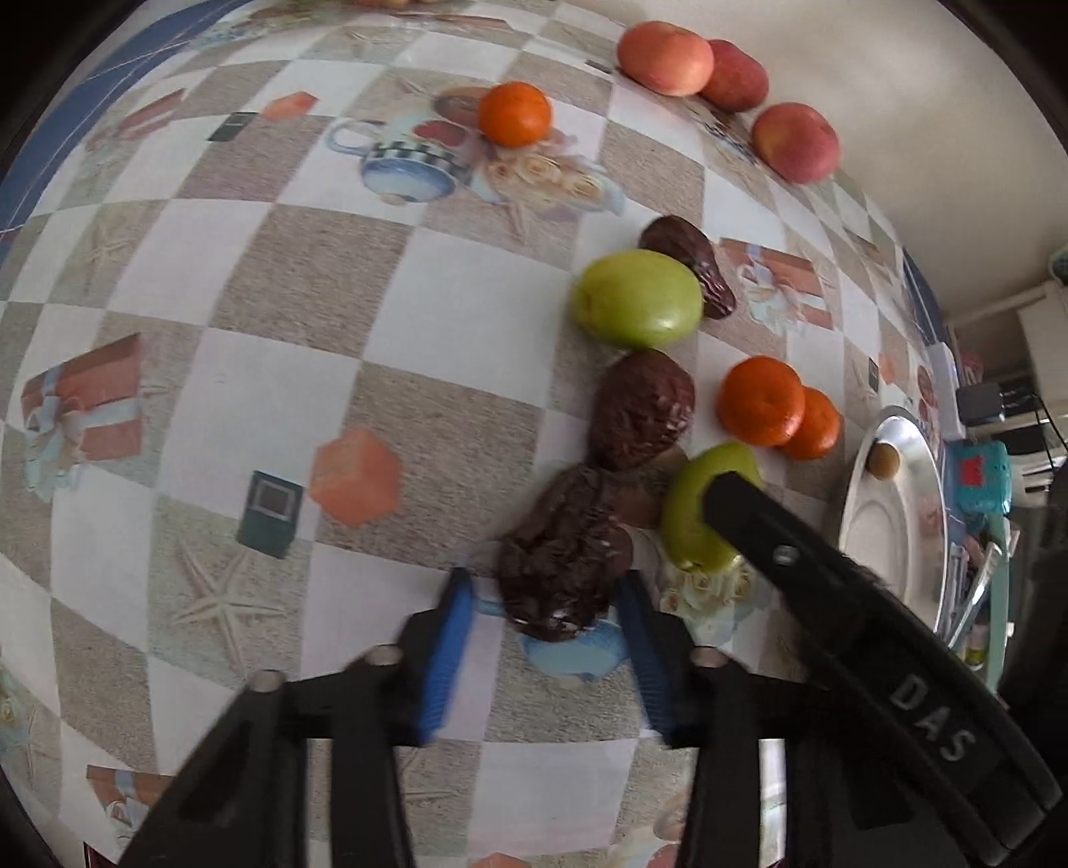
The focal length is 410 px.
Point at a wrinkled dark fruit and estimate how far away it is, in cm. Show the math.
Pixel: (568, 555)
Endpoints: (513, 623), (614, 505)
Size in pixels = sqrt((614 - 513)^2 + (623 - 505)^2) = 155 px
Actual size ≈ 4.9 cm
Depth = focal length * actual size / size in pixels = 410 * 4.9 / 155 = 13.0 cm
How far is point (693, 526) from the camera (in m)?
0.129
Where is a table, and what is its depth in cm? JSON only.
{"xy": [268, 281], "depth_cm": 11.5}
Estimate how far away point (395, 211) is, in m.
0.134
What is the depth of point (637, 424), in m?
0.129
